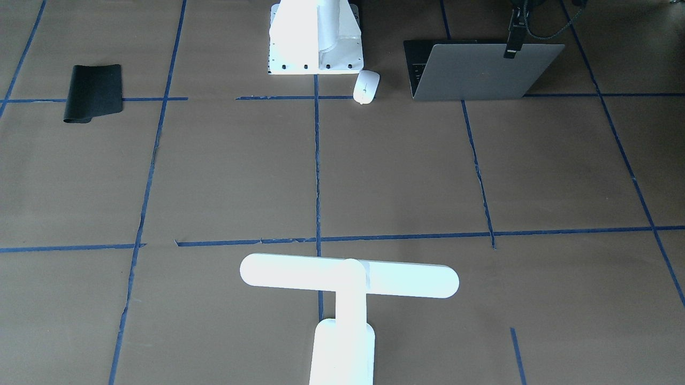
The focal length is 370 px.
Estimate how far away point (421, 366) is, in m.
0.738
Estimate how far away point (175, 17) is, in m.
1.089
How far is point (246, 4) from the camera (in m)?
1.127
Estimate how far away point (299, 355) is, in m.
0.736
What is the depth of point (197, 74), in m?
1.011
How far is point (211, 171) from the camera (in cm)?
89.2
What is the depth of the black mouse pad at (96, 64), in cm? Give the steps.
True size ≈ 12.0 cm
Opposite edges: (73, 65), (120, 64)
Size in the image = √((120 - 73)² + (65 - 64)²) = 47 px
Distance = focal length × true size / size in the image = 370 × 12.0 / 47 = 94.5 cm
